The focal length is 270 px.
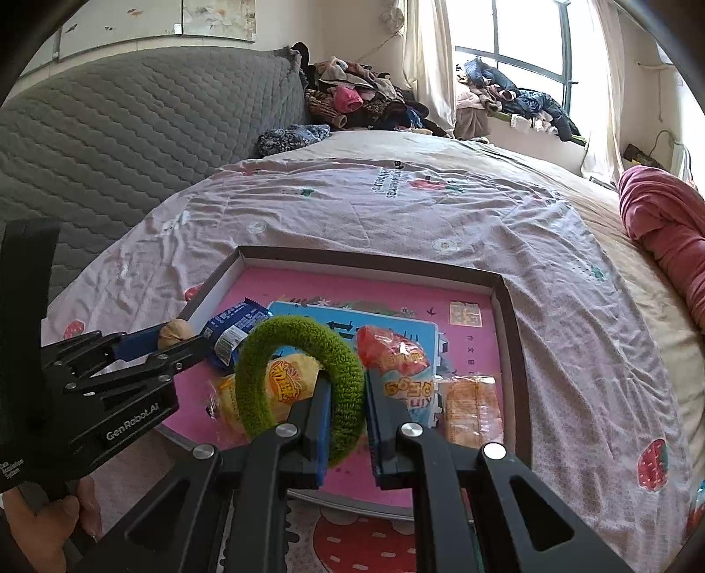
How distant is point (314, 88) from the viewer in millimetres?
1262

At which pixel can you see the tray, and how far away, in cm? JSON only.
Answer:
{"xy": [375, 260], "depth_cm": 28.1}

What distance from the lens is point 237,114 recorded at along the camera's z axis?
788 mm

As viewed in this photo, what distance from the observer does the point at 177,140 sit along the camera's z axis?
0.59 metres

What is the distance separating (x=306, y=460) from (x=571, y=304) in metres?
0.34

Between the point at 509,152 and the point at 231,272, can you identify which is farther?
the point at 509,152

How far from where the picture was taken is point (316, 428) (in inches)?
2.94

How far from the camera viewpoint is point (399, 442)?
0.07m

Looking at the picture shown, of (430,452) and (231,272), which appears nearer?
(430,452)

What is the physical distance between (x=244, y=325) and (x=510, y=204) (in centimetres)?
51.1

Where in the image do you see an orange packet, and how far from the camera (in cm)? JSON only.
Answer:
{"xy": [474, 410], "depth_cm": 15.5}

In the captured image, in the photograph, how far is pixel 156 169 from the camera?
0.55m

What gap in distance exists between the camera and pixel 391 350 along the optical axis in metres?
0.16

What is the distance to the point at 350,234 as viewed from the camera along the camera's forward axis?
354 millimetres

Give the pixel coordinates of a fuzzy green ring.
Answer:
(308, 334)

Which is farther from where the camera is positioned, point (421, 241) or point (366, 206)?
point (366, 206)

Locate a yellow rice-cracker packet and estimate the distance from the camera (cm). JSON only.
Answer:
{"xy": [287, 383], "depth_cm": 17.7}

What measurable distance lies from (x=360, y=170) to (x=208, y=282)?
460 millimetres

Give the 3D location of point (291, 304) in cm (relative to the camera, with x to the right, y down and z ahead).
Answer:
(-6.0, -0.4, 27.3)

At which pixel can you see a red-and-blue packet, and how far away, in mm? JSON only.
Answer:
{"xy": [396, 357], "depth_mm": 161}

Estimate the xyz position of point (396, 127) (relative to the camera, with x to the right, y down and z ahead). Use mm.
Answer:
(275, -1072, 1325)

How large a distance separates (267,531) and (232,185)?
2.176ft

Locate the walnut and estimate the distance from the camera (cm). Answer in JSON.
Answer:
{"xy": [174, 332], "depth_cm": 16.3}
